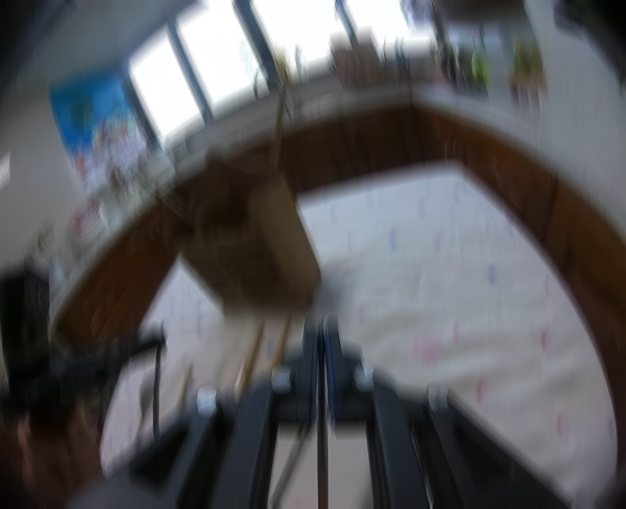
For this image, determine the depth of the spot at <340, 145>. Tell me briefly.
Along the camera's viewing axis, the spot at <340, 145> is 107.5 cm out.

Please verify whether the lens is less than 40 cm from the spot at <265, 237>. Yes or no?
Yes.

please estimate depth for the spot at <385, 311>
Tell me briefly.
From the viewpoint of this photo, the spot at <385, 311> is 23.1 cm away.

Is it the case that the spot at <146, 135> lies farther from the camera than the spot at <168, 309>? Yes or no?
Yes.

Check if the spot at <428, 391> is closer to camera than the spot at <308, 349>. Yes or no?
No.

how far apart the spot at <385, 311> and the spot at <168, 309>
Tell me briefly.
The real-world distance between the spot at <385, 311> and the spot at <168, 309> is approximately 36.5 cm.

